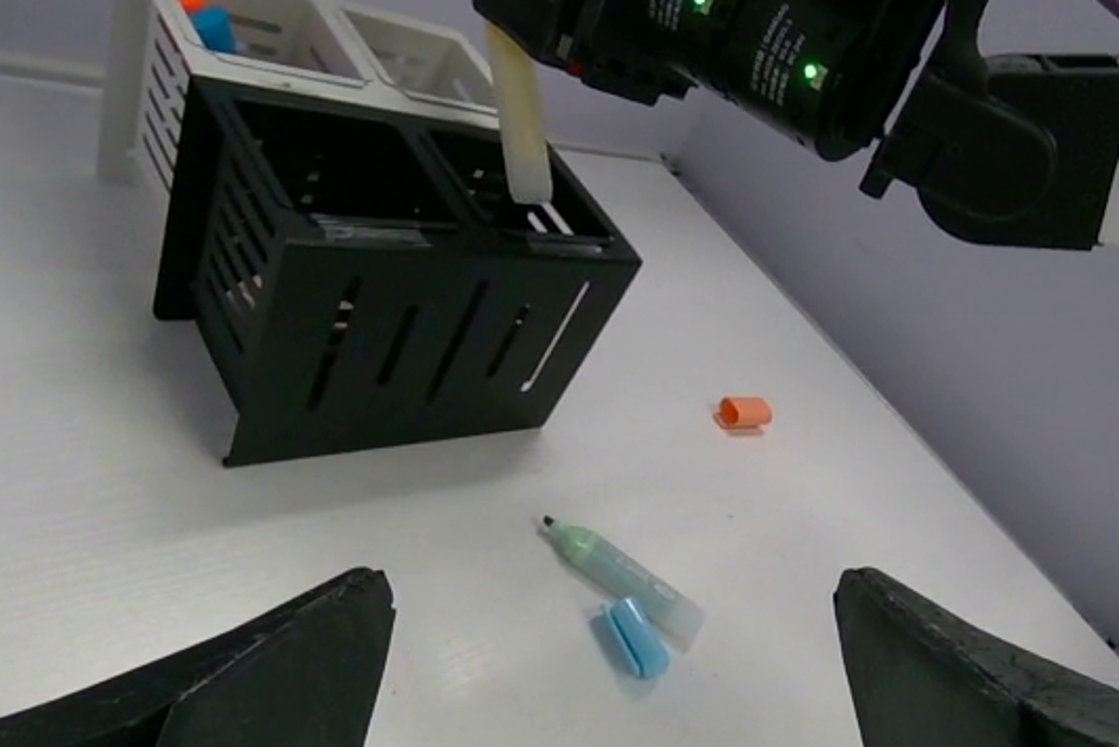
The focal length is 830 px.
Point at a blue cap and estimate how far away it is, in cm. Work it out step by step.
Location: (634, 634)
Opposite edges: (619, 603), (656, 676)
Span in the image = √((656 − 619)² + (676 − 603)²) = 82 px
True span ≈ 4.0 cm
Distance from the camera = focal length × true span ÷ span in the image = 830 × 4.0 ÷ 82 = 40.5 cm
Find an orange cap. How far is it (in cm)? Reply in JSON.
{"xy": [737, 413], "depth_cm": 59.6}
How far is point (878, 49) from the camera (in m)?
0.277
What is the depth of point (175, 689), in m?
0.090
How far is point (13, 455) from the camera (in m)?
0.327
